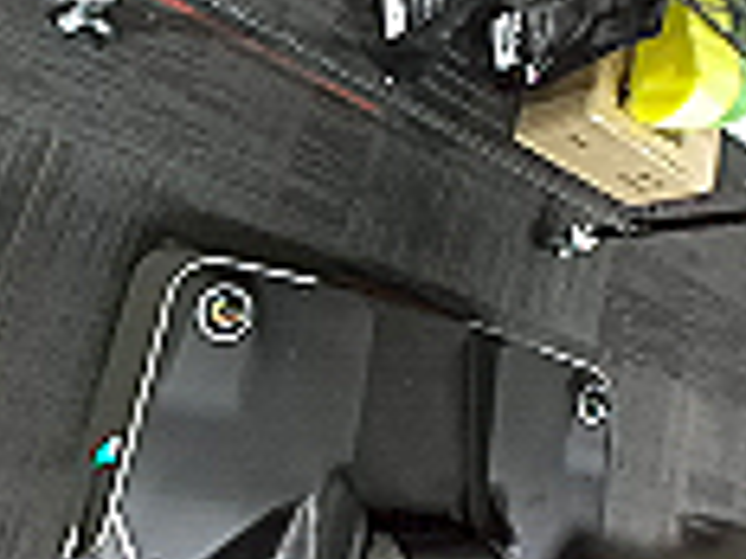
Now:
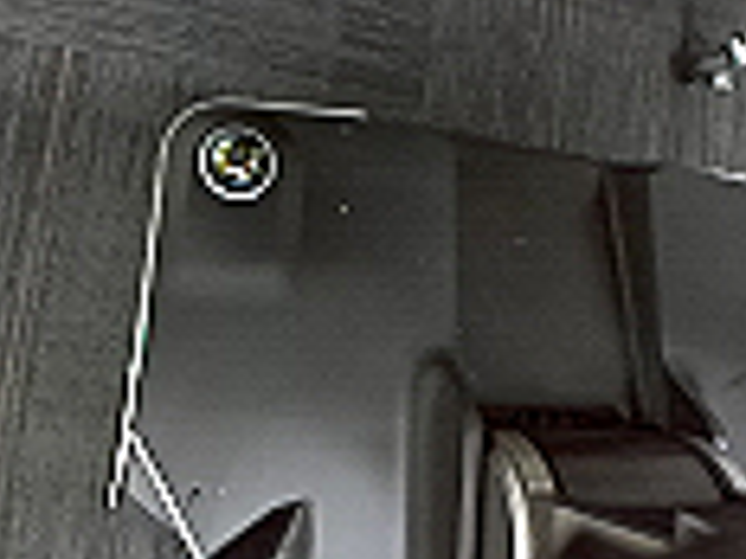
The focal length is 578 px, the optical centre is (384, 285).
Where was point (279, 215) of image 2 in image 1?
[247, 354]
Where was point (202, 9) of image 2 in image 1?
[180, 123]
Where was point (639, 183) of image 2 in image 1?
[492, 348]
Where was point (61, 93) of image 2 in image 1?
[42, 173]
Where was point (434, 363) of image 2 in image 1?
[339, 475]
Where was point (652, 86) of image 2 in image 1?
[516, 245]
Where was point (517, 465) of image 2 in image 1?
out of view
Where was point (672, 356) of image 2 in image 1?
[493, 481]
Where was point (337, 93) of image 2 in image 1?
[280, 215]
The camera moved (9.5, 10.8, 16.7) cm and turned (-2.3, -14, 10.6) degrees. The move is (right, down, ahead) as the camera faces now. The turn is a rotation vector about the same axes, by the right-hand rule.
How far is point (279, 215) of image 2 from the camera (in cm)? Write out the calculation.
Match in image 1: (247, 354)
Lens distortion: small
Corrected for the turn = (247, 354) rotated by (2.3, 14, -10.6) degrees = (403, 340)
Shift in y = 340 - 215 = 125 px
Pixels from centre = 340 - 285 = 55 px
Depth = (focal length · move down - pixels from centre · move ahead) / shift = (578 · 10.8 - 55 · 16.7) / 125 = (6242.4 - 918.5) / 125 = 5323.9 / 125 = 42.6 cm
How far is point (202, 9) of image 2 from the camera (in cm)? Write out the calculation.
Match in image 1: (180, 123)
Lens distortion: small
Corrected for the turn = (180, 123) rotated by (2.3, 14, -10.6) degrees = (300, 134)
Shift in y = 134 - 9 = 125 px
Pixels from centre = 134 - 285 = -151 px
Depth = (focal length · move down - pixels from centre · move ahead) / shift = (578 · 10.8 - (-151) · 16.7) / 125 = (6242.4 - (-2521.7)) / 125 = 8764.1 / 125 = 70.1 cm
